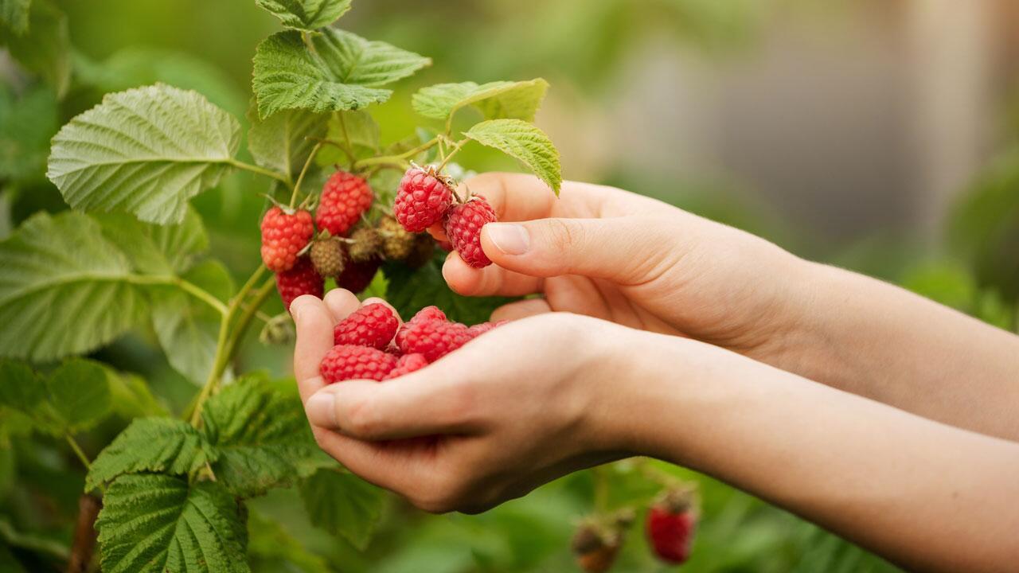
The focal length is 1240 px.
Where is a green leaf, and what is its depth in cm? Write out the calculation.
Location: (142, 153)
Endpoints: (47, 173), (239, 133)
Size in pixels = √((239 - 47)² + (173 - 133)²) = 196 px
Physical size ≈ 6.4 cm
Distance = focal length × physical size / size in pixels = 1240 × 6.4 / 196 = 40.5 cm
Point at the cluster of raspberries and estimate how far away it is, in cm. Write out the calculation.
Location: (392, 344)
Endpoints: (323, 358), (501, 323)
Size in pixels = √((501 - 323)² + (358 - 323)²) = 181 px
Physical size ≈ 5.7 cm
Distance = focal length × physical size / size in pixels = 1240 × 5.7 / 181 = 39.0 cm
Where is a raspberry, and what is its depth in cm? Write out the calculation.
Location: (356, 364)
Endpoints: (319, 365), (396, 362)
Size in pixels = √((396 - 319)² + (365 - 362)²) = 77 px
Physical size ≈ 2.4 cm
Distance = focal length × physical size / size in pixels = 1240 × 2.4 / 77 = 38.6 cm
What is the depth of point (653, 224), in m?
0.44
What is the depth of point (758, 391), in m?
0.37
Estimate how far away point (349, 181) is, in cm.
40.7
